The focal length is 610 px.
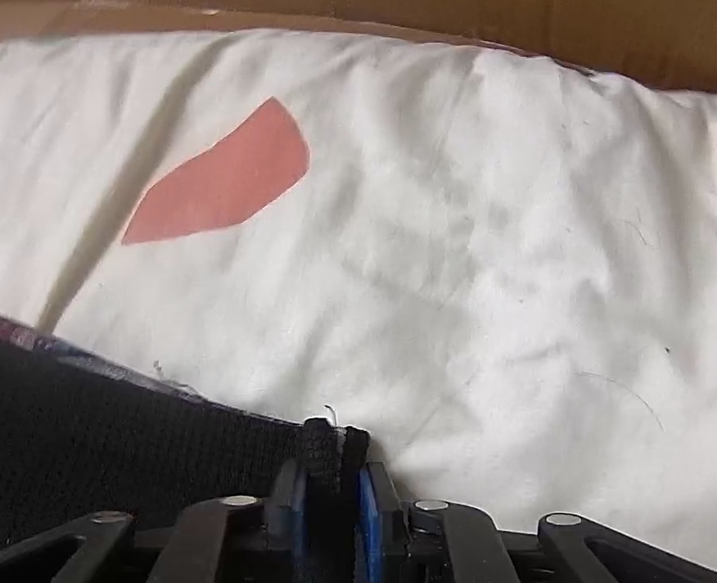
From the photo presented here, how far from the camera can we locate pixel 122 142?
249 mm

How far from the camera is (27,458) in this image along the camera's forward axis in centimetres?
11.8

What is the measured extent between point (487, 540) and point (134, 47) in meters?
0.302

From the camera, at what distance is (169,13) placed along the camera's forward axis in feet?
1.130

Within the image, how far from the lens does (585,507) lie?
14.9 cm

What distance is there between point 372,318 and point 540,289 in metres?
0.053

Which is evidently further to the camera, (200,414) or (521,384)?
(521,384)

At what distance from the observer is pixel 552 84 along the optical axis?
22.2 cm

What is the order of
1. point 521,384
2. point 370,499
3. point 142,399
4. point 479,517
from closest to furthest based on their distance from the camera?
point 479,517
point 370,499
point 142,399
point 521,384

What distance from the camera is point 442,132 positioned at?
225 millimetres

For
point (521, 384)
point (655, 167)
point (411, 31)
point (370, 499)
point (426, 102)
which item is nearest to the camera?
point (370, 499)

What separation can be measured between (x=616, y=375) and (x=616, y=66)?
16.9 centimetres

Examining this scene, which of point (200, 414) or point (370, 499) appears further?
point (200, 414)

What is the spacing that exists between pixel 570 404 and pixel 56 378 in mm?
137

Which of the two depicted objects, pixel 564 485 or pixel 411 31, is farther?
pixel 411 31

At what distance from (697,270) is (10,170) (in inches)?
11.39

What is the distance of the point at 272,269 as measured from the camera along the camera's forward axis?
20.4 cm

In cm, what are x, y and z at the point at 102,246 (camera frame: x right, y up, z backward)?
(-9.8, 1.8, -22.0)

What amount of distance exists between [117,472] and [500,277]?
126 millimetres

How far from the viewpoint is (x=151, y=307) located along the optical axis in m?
0.202

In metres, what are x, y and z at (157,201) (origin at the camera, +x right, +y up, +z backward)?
(-0.078, 0.036, -0.230)

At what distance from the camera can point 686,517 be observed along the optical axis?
13.9 centimetres

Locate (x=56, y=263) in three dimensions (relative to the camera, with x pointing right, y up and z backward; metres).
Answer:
(-0.116, 0.012, -0.216)
